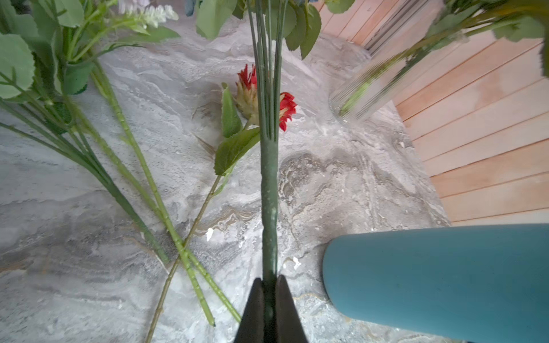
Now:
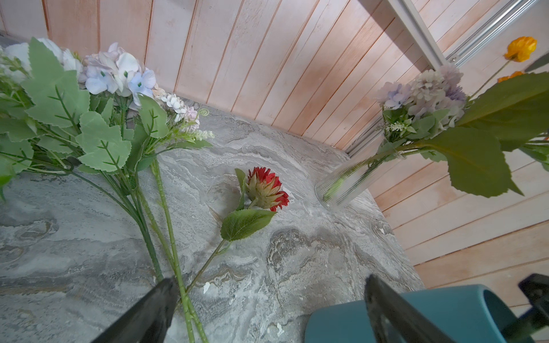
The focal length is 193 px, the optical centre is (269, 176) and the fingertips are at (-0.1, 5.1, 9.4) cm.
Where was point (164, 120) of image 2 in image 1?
out of view
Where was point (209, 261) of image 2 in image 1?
[206, 204]
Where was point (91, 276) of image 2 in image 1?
[55, 244]
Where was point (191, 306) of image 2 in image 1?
[193, 258]
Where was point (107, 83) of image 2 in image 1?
out of view
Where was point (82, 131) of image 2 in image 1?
out of view
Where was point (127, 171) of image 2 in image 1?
[47, 94]
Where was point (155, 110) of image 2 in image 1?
out of view
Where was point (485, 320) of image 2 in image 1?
out of view
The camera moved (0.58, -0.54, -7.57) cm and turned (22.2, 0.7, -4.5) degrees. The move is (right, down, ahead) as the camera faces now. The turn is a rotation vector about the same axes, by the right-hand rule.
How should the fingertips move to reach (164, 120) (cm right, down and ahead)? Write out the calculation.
Match in image 1: out of view, so can't triangulate
Depth by eye ≈ 22.8 cm
Right of the camera ≈ -12.4 cm
Down from the camera ≈ -6.3 cm
Offset = (right, down, depth) - fingertips = (-12.4, -6.3, 22.8) - (-0.1, 5.1, 9.4) = (-12.3, -11.4, 13.4) cm
Would closing now pinch that exact spot? no
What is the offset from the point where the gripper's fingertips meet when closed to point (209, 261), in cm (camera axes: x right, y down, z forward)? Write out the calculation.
Match in image 1: (206, 204)
Lens distortion: small, but non-square pixels can throw off triangulation
Depth by eye ≈ 24.6 cm
Right of the camera ≈ -7.6 cm
Down from the camera ≈ 10.0 cm
Offset = (right, down, depth) - fingertips = (-7.6, 10.0, 24.6) - (-0.1, 5.1, 9.4) = (-7.5, 4.9, 15.2) cm
Would closing now pinch that exact spot? no
